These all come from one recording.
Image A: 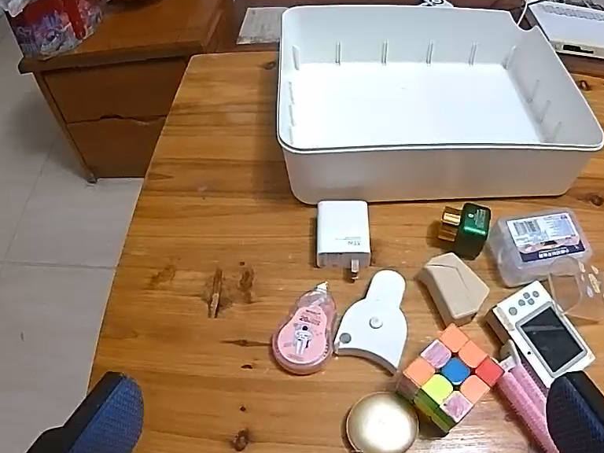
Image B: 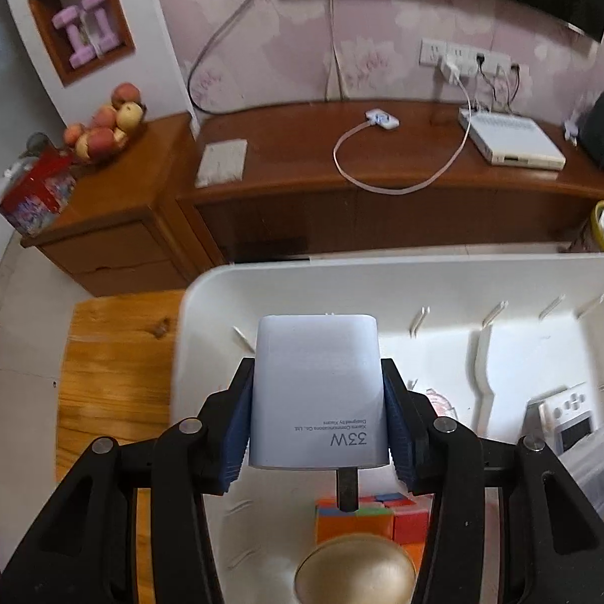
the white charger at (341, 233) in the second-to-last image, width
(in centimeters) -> 4.6 cm
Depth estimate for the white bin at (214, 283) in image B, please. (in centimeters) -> Somewhere near 13.7 cm.
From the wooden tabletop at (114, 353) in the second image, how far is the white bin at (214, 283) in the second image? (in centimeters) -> Straight line: 14.9 cm.
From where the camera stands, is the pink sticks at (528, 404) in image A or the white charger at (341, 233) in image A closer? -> The pink sticks, by the look of it.
